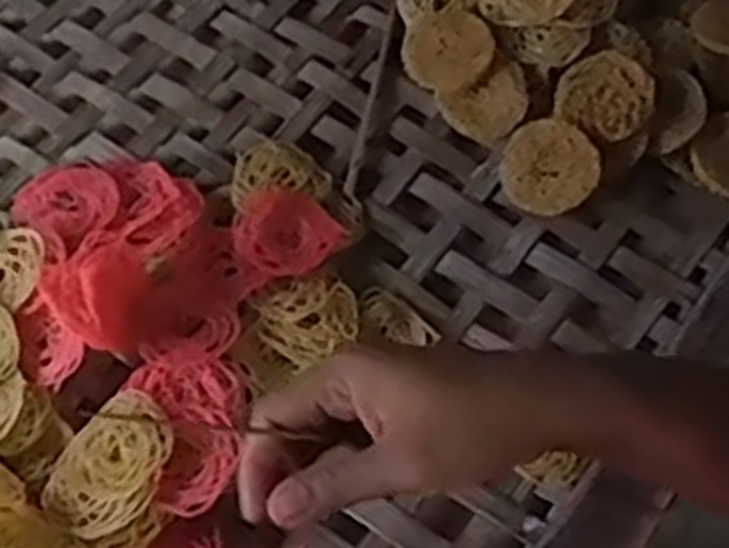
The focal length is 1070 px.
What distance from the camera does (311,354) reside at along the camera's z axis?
70.1 cm

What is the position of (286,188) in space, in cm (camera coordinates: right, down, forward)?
(-5.5, -6.0, 75.2)

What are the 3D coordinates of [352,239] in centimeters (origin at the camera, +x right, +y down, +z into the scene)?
(-0.9, -2.4, 74.1)

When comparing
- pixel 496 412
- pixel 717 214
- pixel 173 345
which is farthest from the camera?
pixel 717 214

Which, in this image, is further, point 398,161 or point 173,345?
point 398,161

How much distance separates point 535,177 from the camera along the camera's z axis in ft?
2.506

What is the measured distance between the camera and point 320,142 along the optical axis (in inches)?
30.84

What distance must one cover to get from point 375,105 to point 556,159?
0.463ft

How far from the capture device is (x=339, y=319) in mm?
712

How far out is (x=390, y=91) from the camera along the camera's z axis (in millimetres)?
800

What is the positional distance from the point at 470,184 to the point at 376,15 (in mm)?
162

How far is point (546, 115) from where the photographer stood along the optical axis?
2.528 ft

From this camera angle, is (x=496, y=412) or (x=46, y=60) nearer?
(x=496, y=412)

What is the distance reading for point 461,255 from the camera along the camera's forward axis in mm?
753

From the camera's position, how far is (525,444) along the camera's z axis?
41.7cm

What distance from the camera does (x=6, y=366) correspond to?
0.674 m

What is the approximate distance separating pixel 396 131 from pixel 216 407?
254 mm

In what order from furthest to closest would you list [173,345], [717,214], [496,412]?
1. [717,214]
2. [173,345]
3. [496,412]

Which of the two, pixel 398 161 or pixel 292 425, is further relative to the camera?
pixel 398 161

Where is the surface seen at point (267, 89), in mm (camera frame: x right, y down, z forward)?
(-73, -139, 805)

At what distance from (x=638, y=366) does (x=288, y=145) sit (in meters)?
0.401

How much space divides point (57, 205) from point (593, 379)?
44.3 cm

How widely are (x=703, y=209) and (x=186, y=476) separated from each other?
407 mm
